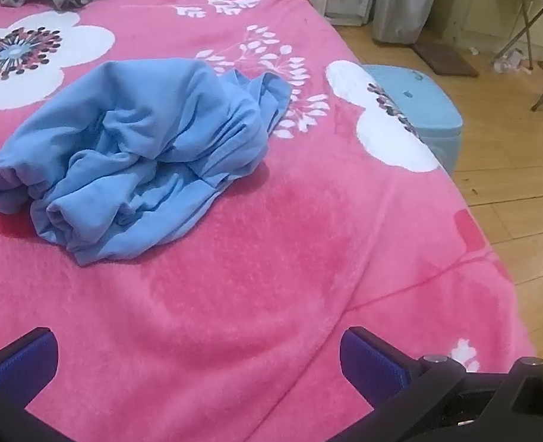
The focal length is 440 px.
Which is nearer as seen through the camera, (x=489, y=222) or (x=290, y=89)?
(x=290, y=89)

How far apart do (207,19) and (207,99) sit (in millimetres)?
268

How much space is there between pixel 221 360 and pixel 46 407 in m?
0.111

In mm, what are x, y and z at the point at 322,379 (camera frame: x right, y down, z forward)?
(34, 98, 259)

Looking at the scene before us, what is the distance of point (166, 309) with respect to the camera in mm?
272

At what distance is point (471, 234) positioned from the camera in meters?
0.362

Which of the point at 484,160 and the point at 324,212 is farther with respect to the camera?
the point at 484,160

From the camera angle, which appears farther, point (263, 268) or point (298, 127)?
point (298, 127)

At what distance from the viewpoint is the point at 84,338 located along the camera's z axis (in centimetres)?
25.2

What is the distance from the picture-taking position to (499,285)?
32.7cm

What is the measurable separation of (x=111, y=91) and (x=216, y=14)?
0.312 metres

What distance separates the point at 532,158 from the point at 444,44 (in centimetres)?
67.4

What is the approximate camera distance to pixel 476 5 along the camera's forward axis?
158.5 cm

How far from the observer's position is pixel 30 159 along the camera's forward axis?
24.9 centimetres

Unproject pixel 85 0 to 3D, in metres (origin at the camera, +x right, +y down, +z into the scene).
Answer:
(-0.258, -0.323, 0.536)

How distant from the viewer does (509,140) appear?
1.404 metres

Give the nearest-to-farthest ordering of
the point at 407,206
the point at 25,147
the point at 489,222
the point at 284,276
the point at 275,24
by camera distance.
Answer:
the point at 25,147, the point at 284,276, the point at 407,206, the point at 275,24, the point at 489,222

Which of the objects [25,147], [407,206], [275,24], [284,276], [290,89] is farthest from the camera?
[275,24]

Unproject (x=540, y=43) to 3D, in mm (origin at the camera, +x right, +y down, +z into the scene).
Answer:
(1446, -902, 1842)

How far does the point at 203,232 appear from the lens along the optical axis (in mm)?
317

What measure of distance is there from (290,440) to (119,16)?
53.1 centimetres

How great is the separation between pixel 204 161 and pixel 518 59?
6.768 ft

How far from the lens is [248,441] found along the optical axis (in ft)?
0.750
